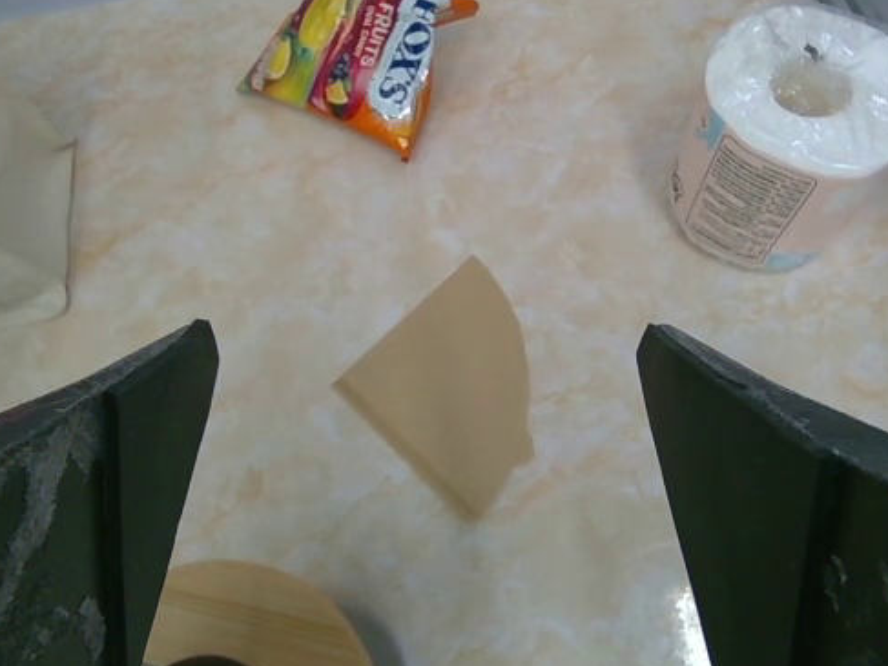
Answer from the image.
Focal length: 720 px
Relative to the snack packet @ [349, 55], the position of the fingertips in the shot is lower.
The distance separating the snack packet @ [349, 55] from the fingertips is 37.6 cm.
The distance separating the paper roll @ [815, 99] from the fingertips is 29.1 cm.
